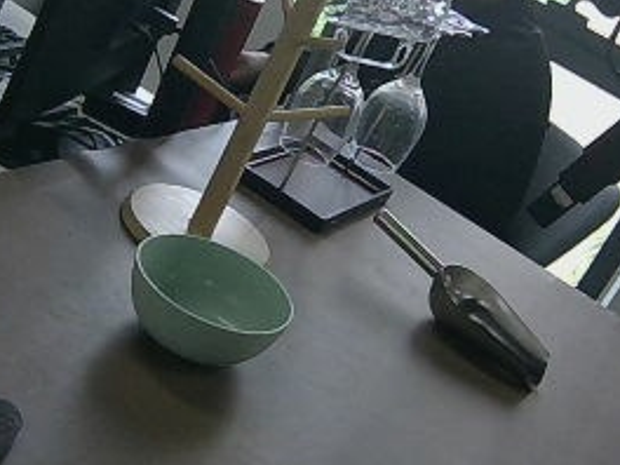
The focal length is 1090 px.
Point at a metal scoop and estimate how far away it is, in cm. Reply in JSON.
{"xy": [466, 306], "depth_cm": 108.8}
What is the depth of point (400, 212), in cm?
134.5
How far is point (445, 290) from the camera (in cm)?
109.1
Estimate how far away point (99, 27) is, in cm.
108.9
